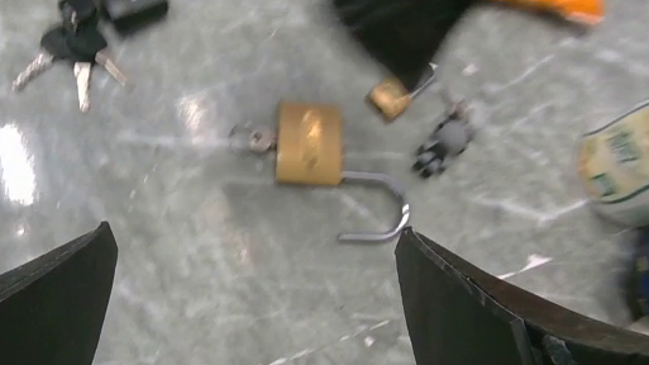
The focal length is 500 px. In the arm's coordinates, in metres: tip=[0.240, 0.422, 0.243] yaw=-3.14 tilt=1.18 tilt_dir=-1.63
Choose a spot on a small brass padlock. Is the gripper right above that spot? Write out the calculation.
Small brass padlock: at (310, 127)
Going straight down, the gripper lands at: (217, 297)
Error right in the image ≈ 0.067 m
Error up in the image ≈ 0.131 m
Image right, in the arm's axes = (cos(yaw), sin(yaw)) = (cos(-3.14), sin(-3.14)) = (-1.000, -0.002)
Image up, in the arm's axes = (-sin(yaw), cos(yaw)) = (0.002, -1.000)
Move = error right · image right + error up · image up = 0.067 · (-1.000, -0.002) + 0.131 · (0.002, -1.000) = (-0.067, -0.131) m
Goal = tip + move = (0.240, 0.422) + (-0.067, -0.131) = (0.173, 0.291) m
Distance to move = √((-0.067)² + (-0.131)²) = 0.147 m
Lined up (within 0.02 m)? 0.147 ≥ 0.02, so no
